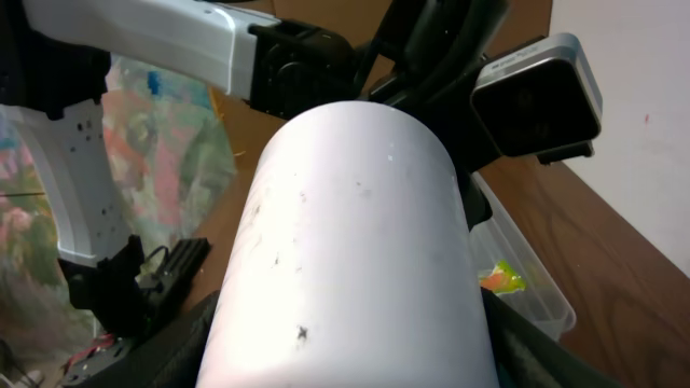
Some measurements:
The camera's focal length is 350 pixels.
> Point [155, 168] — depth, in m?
I'd say 1.125 m.
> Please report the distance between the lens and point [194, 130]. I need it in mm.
1044 mm or so.
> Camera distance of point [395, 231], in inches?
Close to 3.1 in.
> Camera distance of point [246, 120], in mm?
Its depth is about 978 mm.
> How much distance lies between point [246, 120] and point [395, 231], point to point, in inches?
Just about 38.0 in.
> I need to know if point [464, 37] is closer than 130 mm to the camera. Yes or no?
No
